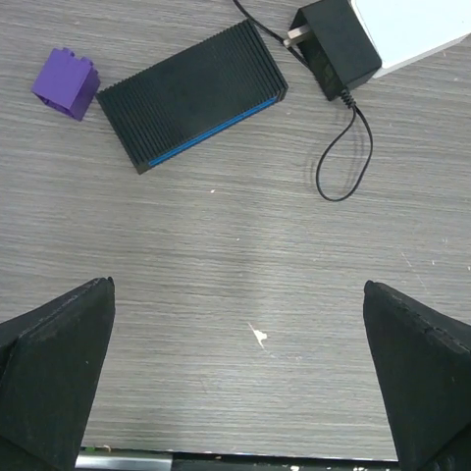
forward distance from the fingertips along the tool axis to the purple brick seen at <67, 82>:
21.0 cm
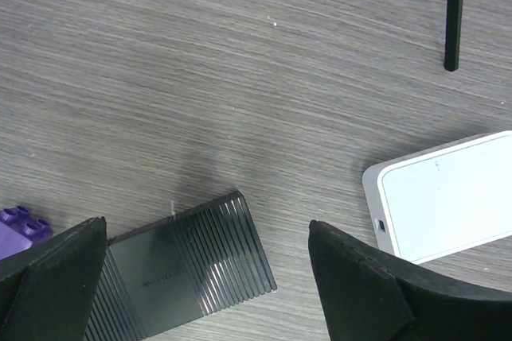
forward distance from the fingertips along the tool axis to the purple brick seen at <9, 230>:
2.8 cm
